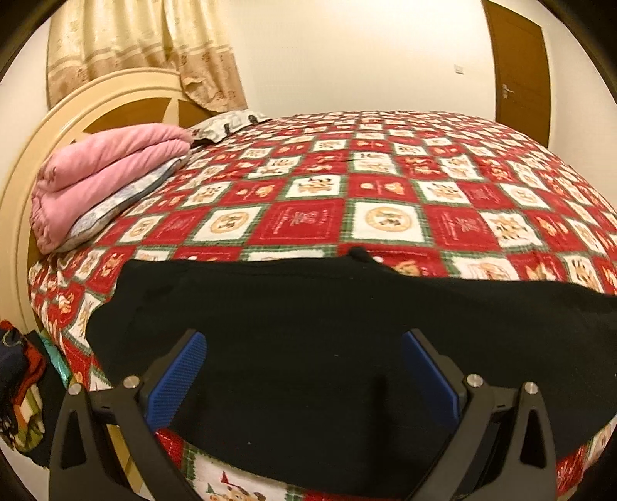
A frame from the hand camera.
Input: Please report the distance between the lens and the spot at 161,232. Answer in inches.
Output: 12.3
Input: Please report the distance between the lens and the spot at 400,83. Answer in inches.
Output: 61.1
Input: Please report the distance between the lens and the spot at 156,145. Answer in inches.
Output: 21.4
